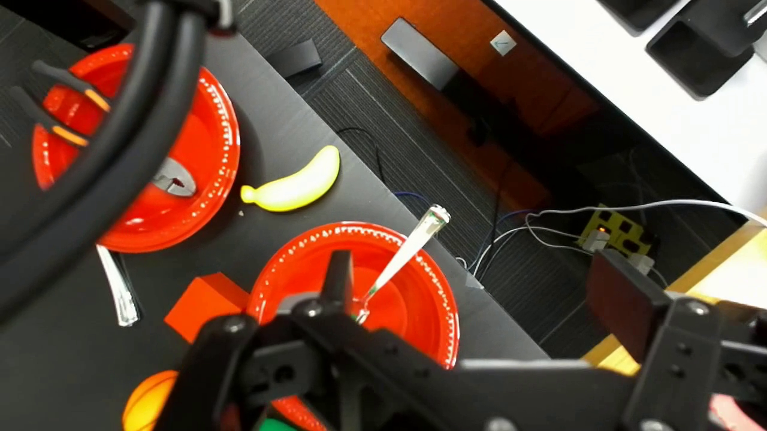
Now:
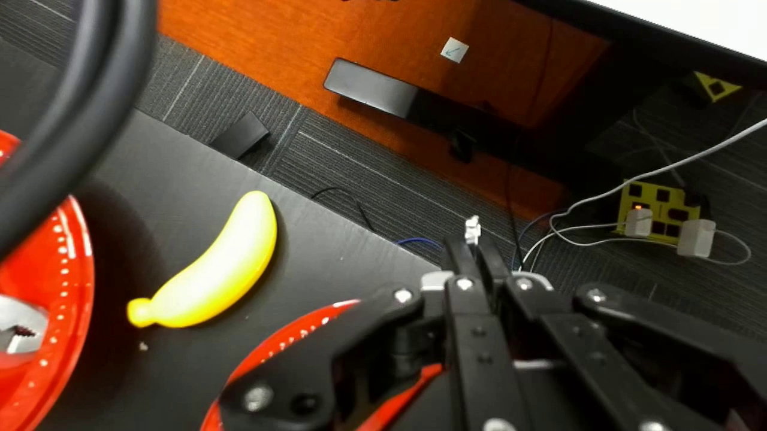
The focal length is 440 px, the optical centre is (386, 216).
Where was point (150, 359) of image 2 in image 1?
[243, 220]
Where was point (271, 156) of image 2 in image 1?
[316, 83]
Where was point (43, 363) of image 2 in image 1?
[202, 205]
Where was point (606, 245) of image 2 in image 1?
[565, 251]
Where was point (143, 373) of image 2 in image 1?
[236, 228]
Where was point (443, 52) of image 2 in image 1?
[493, 42]
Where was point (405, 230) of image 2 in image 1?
[408, 184]
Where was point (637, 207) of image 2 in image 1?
[601, 229]
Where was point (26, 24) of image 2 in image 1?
out of view
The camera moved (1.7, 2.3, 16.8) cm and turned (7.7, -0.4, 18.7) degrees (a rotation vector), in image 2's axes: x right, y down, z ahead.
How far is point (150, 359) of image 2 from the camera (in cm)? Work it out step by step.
Match in image 1: (243, 220)
Lens distortion: small
Without the rotation = (243, 220) rotated by (-7.7, 0.4, -18.7) degrees = (263, 325)
Shift in x = 263 − 150 = 113 px
Pixels from centre = 263 − 386 = -123 px
Depth = (focal length × move right − pixels from centre × move ahead) / shift = (440 × 1.7 − (-123) × 16.8) / 113 = (748 − (-2066.4)) / 113 = 2814.4 / 113 = 24.9 cm
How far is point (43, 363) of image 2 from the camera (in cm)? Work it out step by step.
Match in image 1: (202, 205)
Lens distortion: small
Without the rotation = (202, 205) rotated by (-7.7, 0.4, -18.7) degrees = (219, 323)
Shift in x = 219 − 43 = 176 px
Pixels from centre = 219 − 386 = -167 px
Depth = (focal length × move right − pixels from centre × move ahead) / shift = (440 × 1.7 − (-167) × 16.8) / 176 = (748 − (-2805.6)) / 176 = 3553.6 / 176 = 20.2 cm
